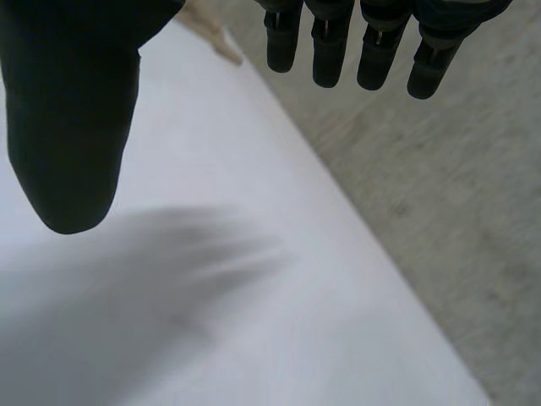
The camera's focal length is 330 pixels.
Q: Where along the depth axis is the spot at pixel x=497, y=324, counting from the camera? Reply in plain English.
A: About 54.9 cm.
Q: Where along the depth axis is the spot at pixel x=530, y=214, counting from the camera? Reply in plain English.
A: About 52.4 cm.
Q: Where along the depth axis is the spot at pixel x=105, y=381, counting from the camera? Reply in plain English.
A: About 15.6 cm.
